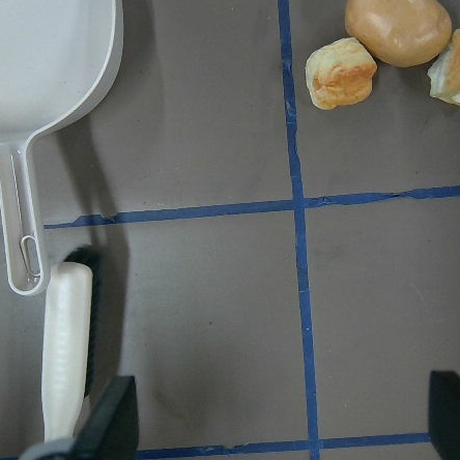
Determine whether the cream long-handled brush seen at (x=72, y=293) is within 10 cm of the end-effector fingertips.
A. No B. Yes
A
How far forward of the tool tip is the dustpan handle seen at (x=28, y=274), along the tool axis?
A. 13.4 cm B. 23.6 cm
B
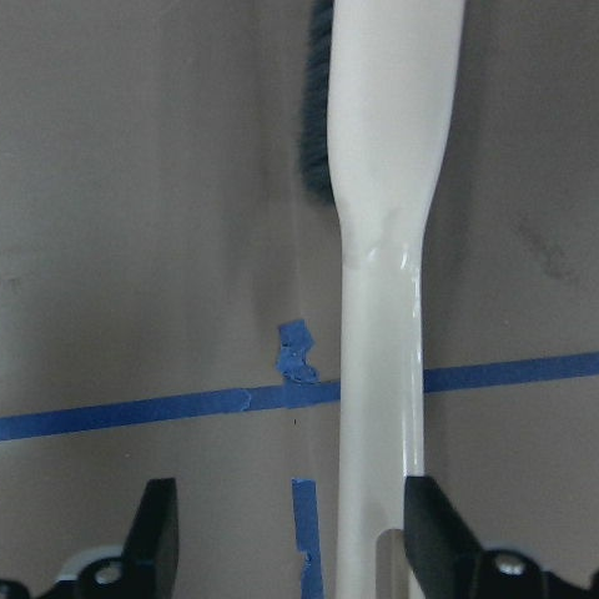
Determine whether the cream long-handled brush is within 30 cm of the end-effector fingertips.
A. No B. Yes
B
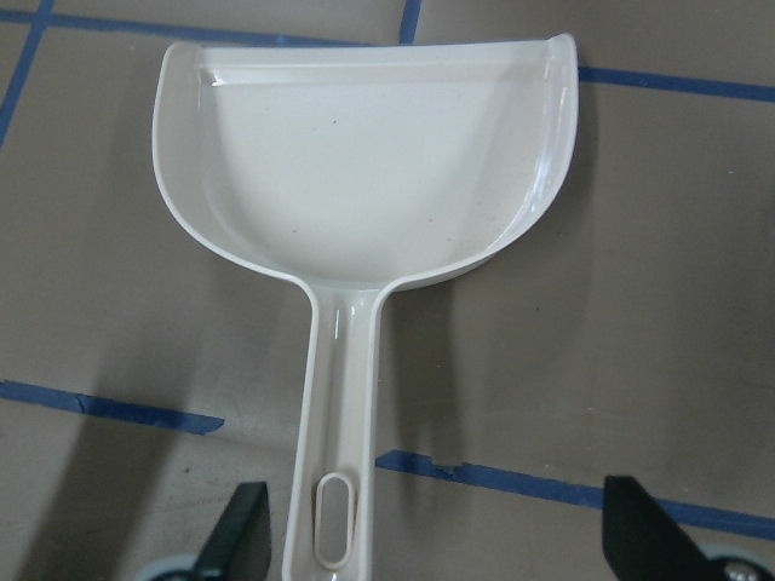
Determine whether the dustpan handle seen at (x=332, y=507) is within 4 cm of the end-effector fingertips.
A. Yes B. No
B
